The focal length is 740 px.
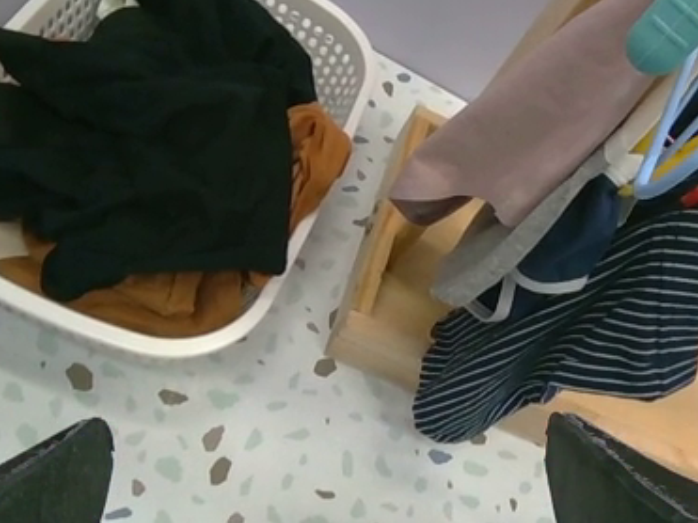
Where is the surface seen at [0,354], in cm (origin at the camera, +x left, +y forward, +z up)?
(22.8, 48.3, -6.1)

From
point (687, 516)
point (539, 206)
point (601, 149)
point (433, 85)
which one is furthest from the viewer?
point (433, 85)

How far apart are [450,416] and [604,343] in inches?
5.45

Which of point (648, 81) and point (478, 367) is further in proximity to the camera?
point (478, 367)

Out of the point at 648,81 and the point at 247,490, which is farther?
the point at 247,490

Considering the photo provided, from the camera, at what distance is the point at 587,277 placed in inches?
14.49

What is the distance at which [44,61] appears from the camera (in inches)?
16.98

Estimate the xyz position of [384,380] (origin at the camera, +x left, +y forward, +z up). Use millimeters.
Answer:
(-28, 566, -93)

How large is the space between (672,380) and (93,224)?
32.3cm

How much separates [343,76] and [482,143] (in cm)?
29.2

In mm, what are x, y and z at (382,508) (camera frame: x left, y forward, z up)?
(-24, 515, -177)

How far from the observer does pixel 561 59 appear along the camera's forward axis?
31.2 cm

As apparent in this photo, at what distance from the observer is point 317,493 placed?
0.504 metres

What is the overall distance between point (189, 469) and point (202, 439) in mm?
23

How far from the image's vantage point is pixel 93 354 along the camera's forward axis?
19.79 inches

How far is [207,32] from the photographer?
0.542 metres

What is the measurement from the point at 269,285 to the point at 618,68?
25.6 cm

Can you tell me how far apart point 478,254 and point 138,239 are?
0.191 meters

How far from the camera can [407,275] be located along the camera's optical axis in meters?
0.610

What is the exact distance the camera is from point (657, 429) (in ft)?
2.044

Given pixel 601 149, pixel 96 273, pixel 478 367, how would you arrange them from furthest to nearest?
pixel 478 367
pixel 96 273
pixel 601 149

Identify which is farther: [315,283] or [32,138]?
[315,283]

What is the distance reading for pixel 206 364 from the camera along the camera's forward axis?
526 millimetres
